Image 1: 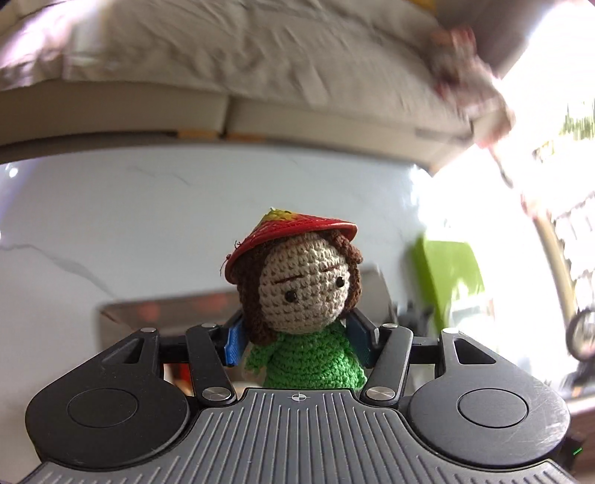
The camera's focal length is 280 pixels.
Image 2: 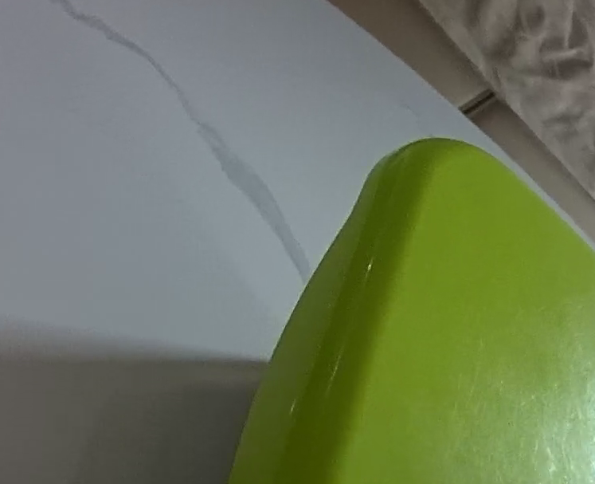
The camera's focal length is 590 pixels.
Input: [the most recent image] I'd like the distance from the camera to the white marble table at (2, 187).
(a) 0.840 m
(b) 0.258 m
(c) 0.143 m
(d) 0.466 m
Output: b
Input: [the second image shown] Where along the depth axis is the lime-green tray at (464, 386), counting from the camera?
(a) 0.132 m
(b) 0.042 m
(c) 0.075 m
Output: a
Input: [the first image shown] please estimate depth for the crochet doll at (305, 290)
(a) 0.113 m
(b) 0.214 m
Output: a
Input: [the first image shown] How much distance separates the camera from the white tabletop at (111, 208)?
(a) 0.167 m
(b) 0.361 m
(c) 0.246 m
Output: b
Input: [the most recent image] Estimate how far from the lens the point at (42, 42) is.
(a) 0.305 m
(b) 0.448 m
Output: a
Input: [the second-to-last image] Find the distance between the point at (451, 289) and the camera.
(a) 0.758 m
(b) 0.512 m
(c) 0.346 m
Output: b
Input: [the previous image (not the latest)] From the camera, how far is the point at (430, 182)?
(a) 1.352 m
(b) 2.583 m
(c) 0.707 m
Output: c
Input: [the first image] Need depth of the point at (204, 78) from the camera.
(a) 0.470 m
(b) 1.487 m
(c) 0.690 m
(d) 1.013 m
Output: c
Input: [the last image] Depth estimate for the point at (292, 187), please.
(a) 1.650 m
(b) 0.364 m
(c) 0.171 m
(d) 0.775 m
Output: b
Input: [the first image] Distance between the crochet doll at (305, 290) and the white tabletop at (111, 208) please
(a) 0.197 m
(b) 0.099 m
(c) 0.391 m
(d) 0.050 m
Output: c
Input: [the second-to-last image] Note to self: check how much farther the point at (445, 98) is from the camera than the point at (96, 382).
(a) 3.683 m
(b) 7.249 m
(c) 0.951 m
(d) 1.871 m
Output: c
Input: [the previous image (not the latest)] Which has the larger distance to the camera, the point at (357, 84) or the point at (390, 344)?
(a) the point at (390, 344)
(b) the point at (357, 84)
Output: b
